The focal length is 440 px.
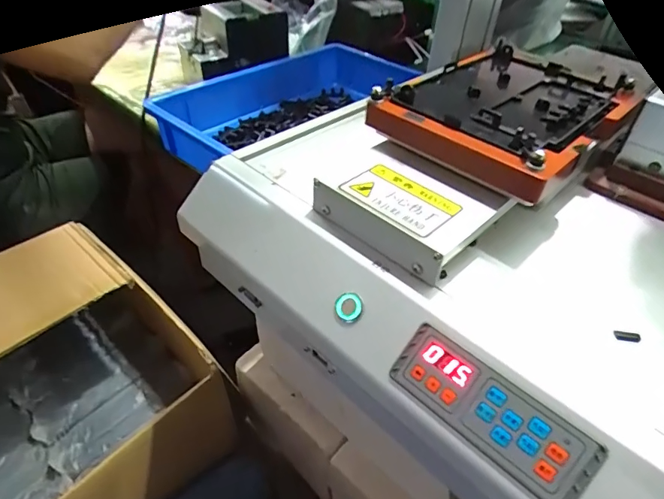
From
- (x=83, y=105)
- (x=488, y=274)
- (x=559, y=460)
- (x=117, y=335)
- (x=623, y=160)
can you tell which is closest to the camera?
(x=559, y=460)

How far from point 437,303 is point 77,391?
0.647 m

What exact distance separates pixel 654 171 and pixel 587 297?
0.161m

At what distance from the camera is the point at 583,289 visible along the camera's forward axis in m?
0.306

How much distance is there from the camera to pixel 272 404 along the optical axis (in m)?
0.614

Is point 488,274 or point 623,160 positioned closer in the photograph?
point 488,274

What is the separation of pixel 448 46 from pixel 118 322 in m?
0.678

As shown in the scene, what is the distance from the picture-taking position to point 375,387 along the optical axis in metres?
0.295

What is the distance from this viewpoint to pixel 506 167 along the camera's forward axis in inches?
12.55

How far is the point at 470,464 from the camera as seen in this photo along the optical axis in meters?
0.255

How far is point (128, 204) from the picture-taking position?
1.035 m

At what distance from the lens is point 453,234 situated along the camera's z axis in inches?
11.61

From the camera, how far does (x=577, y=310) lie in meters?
0.291

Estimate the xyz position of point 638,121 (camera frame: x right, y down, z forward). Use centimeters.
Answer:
(26.0, -10.9, 37.1)

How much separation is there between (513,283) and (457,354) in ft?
0.242

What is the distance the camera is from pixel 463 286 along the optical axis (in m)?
0.303

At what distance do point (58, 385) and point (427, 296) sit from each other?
67.0cm

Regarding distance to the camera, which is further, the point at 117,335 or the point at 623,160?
the point at 117,335

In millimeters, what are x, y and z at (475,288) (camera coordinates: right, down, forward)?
(100, 27, 303)

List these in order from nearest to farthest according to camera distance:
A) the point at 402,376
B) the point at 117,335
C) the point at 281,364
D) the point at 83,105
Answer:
1. the point at 402,376
2. the point at 281,364
3. the point at 117,335
4. the point at 83,105

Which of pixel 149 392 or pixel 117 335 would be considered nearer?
pixel 149 392

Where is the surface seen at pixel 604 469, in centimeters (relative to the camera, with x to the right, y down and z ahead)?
(14.0, 11.3, 22.5)

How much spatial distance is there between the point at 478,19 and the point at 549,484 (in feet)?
1.975
